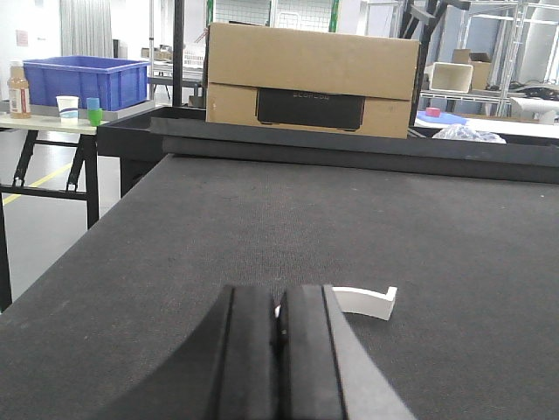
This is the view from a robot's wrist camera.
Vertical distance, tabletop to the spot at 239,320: 0.183 meters
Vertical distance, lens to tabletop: 0.239 meters
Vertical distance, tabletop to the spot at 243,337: 0.183 meters
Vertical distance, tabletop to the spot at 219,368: 0.183 meters
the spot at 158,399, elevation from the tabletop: 0.184 meters
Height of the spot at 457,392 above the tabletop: 0.000 meters
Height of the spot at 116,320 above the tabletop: 0.000 meters
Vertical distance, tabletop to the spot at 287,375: 0.183 meters
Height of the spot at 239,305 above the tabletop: 0.183 meters
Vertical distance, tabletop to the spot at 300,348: 0.183 meters
